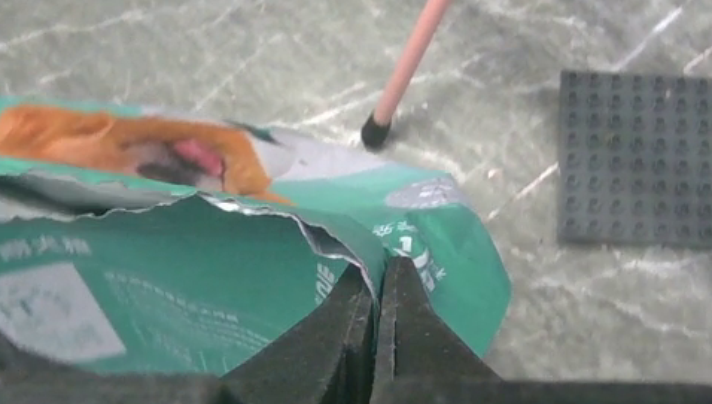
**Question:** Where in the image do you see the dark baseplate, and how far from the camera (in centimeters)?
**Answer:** (660, 161), 45.2 centimeters

